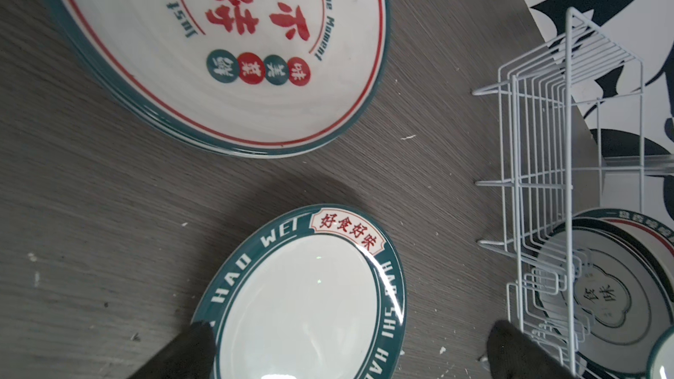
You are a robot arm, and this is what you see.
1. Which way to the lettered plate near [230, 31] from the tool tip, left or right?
To line up with the lettered plate near [230, 31], the gripper must shift left.
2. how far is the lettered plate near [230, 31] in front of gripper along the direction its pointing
Along the gripper's pointing direction, the lettered plate near [230, 31] lies ahead of the fingertips by 4.9 inches.
